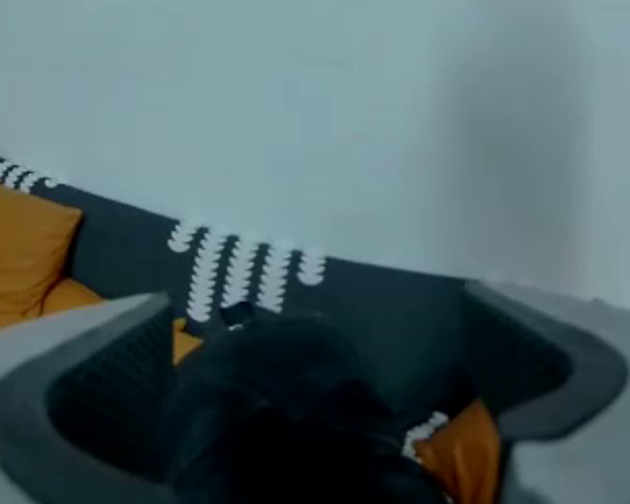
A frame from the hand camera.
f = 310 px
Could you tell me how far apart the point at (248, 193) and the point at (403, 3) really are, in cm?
45.6
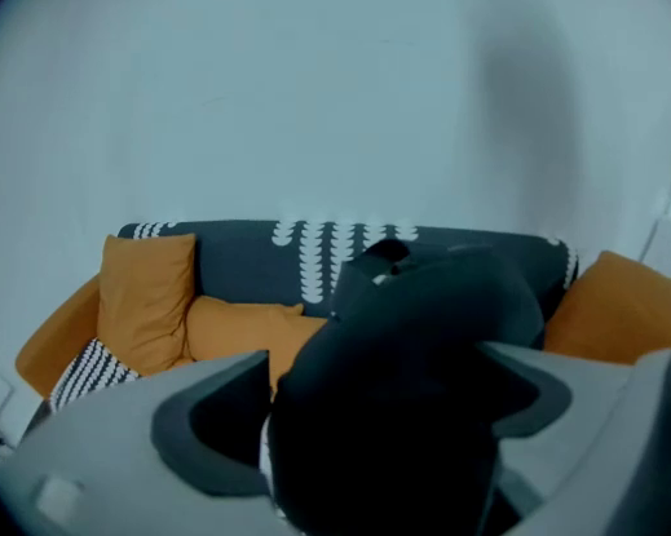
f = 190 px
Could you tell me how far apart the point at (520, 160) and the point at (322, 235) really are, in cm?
47.5
